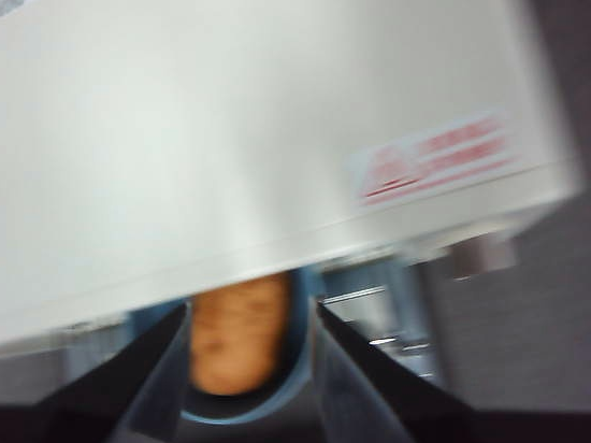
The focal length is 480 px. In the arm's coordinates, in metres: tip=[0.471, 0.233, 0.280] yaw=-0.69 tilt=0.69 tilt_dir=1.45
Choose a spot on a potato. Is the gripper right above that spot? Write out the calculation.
Potato: pixel (238, 336)
Spot straight below the gripper: (392, 319)
Offset right in the picture: about -0.065 m
Offset up in the picture: about -0.011 m
Picture right, in the arm's axes = (cos(yaw), sin(yaw)) = (cos(-0.69), sin(-0.69)) = (0.771, -0.637)
Picture up, in the arm's axes = (-sin(yaw), cos(yaw)) = (0.637, 0.771)
Move = offset right * picture right + offset up * picture up = -0.065 * (0.771, -0.637) + (-0.011) * (0.637, 0.771) = (-0.057, 0.033) m
Goal = tip + move = (0.471, 0.233) + (-0.057, 0.033) = (0.414, 0.266) m
Length of the move = sqrt((-0.057)^2 + 0.033^2) = 0.066 m
Lined up (within 0.02 m)? 0.066 >= 0.02, so no
